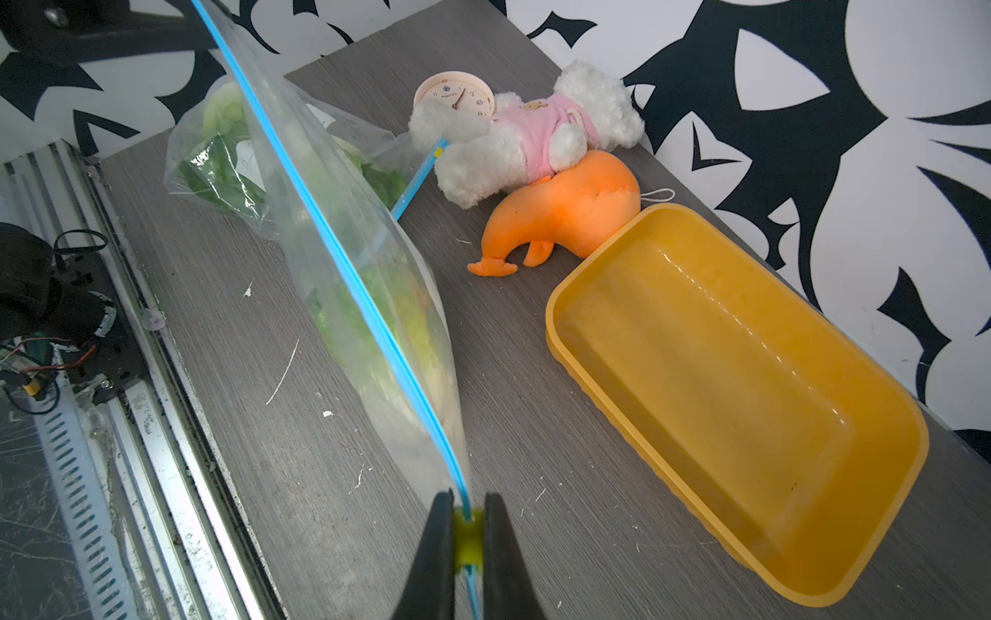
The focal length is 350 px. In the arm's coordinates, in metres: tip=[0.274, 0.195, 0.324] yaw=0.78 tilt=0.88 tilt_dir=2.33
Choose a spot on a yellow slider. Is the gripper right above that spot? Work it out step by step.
Yellow slider: at (468, 541)
Where the gripper would land: (479, 510)
Error right in the image ≈ -0.004 m
Error up in the image ≈ -0.005 m
Image right, in the arm's axes = (cos(yaw), sin(yaw)) = (cos(0.78), sin(0.78)) = (0.711, 0.703)
Image up, in the arm's axes = (-sin(yaw), cos(yaw)) = (-0.703, 0.711)
Move = error right × image right + error up × image up = -0.004 × (0.711, 0.703) + (-0.005) × (-0.703, 0.711) = (0.001, -0.006) m
Target = tip + move = (0.274, 0.195) + (0.001, -0.006) = (0.275, 0.189) m
Distance to move = √(0.001² + (-0.006)²) = 0.006 m
Lined up (within 0.02 m)? 0.006 < 0.02, so yes
